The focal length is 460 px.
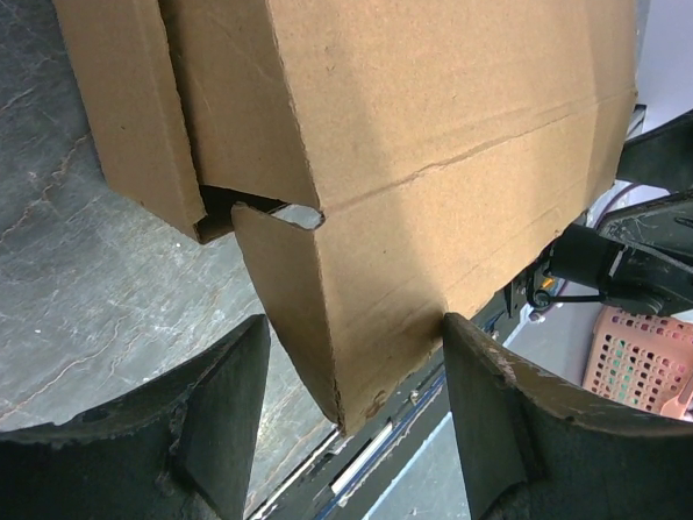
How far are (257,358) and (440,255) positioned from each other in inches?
2.44

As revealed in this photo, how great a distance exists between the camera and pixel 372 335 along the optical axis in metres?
0.12

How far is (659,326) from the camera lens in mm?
751

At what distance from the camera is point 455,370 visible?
12.4cm

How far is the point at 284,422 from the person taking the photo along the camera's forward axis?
27.3cm

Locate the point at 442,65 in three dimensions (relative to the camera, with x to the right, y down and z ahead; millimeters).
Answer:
(26, -53, 123)

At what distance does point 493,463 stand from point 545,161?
14.2cm

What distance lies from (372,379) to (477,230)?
0.210 feet

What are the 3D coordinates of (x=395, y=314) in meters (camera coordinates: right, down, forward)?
(0.014, 0.015, 0.126)

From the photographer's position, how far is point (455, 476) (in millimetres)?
513

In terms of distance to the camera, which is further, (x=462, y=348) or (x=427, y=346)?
(x=427, y=346)

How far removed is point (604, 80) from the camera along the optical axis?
23.5 centimetres

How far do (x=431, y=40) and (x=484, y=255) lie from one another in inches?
3.00

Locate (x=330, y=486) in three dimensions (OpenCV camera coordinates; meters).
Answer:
(-0.012, 0.168, 0.333)

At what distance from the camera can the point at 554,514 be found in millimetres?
65

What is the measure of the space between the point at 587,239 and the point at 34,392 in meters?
0.47

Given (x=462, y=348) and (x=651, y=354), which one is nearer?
(x=462, y=348)

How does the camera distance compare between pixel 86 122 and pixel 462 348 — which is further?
pixel 86 122

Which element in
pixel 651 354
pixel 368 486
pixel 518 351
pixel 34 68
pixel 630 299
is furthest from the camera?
pixel 651 354

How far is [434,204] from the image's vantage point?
13.0 centimetres

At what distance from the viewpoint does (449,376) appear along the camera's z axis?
0.435 feet

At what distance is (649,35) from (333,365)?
70.1cm

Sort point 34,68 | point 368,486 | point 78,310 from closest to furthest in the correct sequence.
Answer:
point 34,68, point 78,310, point 368,486
